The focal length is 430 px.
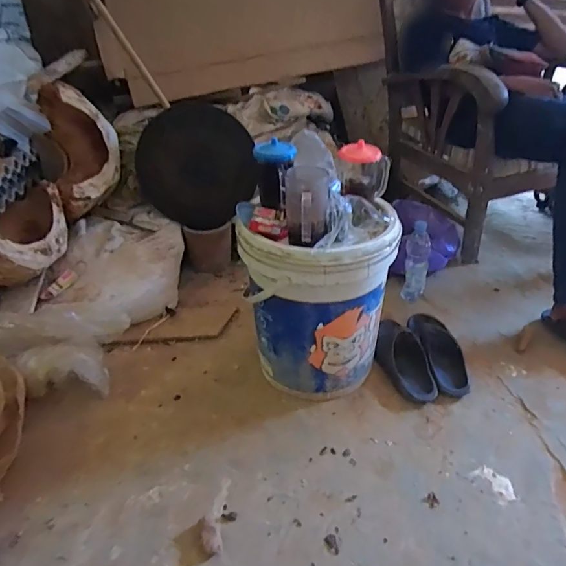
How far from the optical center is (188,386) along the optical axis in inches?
37.90

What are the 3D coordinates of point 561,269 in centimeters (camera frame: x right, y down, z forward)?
(67.6, -3.2, 100.3)

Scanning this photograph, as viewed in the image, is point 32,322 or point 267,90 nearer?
point 32,322

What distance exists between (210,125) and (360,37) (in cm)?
103.8

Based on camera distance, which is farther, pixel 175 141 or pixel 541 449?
pixel 175 141

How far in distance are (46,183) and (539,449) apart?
1.280 metres

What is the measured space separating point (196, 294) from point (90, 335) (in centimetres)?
31.1

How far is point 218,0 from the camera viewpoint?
61.33 inches

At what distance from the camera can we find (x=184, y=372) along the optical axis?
0.998 meters

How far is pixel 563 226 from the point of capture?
0.990 meters

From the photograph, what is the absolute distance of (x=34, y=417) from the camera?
88.1cm

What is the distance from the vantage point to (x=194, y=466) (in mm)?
802

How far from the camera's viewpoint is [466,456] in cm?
78.7

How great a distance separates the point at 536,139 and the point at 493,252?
0.425 m

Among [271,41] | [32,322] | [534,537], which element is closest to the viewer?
[534,537]

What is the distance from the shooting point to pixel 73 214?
1171 millimetres

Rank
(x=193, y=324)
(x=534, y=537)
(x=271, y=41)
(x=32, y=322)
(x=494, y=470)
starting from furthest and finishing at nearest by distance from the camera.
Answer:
(x=271, y=41)
(x=193, y=324)
(x=32, y=322)
(x=494, y=470)
(x=534, y=537)

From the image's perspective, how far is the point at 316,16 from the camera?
1.713 m

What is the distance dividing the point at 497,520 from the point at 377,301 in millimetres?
410

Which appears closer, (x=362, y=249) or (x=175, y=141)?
(x=362, y=249)

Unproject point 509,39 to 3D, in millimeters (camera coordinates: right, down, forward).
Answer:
(743, -797, 1354)

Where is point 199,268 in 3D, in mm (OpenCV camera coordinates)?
(-245, -44, 1318)

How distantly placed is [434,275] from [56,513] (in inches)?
41.14
